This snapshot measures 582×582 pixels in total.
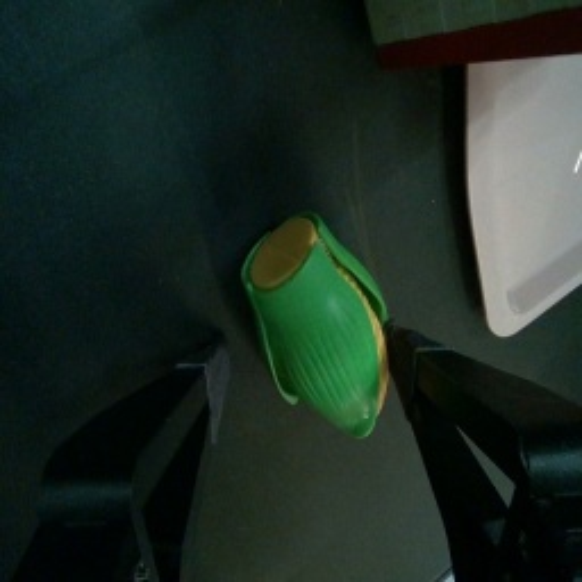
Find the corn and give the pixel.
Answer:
[317, 330]

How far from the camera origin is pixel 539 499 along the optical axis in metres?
0.071

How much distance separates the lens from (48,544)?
69 mm

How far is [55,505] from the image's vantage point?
0.226ft

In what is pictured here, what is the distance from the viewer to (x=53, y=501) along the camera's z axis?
0.069 meters
